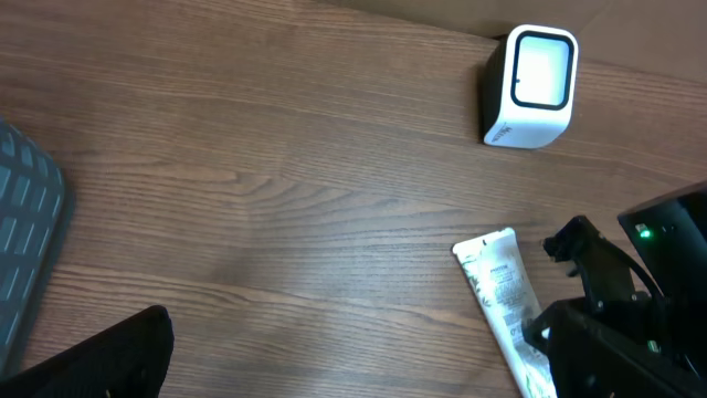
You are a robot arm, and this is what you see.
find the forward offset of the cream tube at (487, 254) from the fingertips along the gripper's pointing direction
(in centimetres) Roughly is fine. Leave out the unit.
28

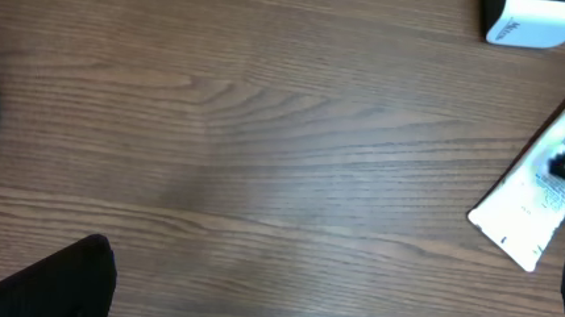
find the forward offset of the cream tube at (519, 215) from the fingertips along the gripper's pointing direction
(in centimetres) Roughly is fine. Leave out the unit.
25

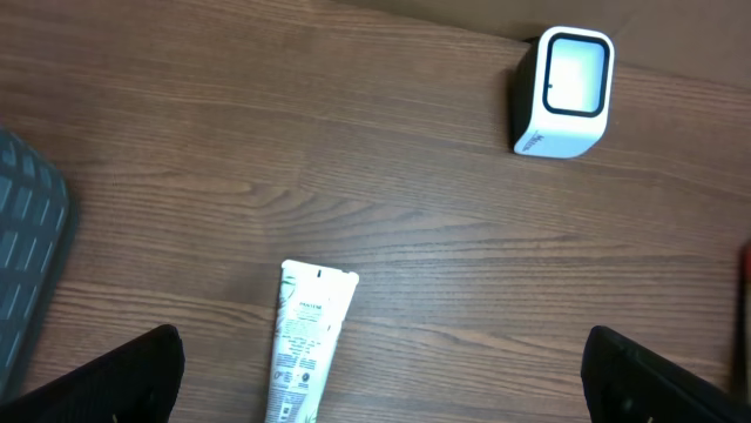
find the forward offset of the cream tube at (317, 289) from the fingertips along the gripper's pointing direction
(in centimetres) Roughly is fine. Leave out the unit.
23

